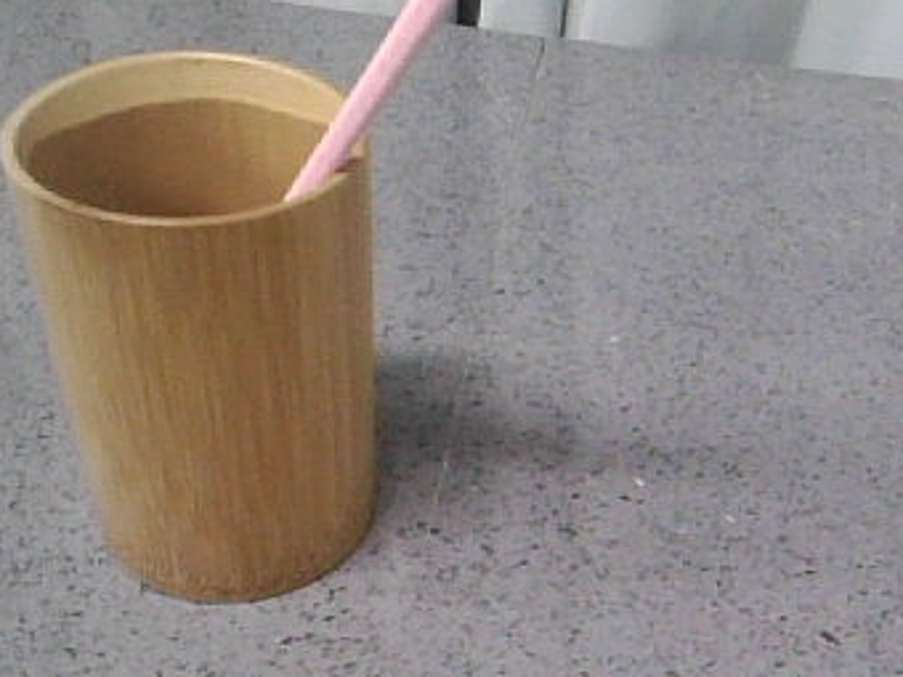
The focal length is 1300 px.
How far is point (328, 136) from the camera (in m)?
0.301
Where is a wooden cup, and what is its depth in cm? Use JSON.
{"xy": [205, 303], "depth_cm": 29.5}
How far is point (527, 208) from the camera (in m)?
0.533
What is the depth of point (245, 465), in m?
0.332
